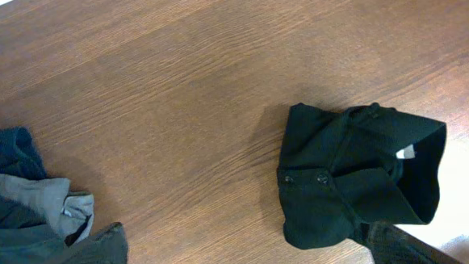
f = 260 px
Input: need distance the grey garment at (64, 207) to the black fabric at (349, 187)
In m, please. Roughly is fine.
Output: 0.37 m
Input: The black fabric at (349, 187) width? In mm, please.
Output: 198 mm
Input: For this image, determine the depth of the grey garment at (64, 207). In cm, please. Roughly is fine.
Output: 35 cm
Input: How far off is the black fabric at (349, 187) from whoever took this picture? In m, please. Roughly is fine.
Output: 0.32 m
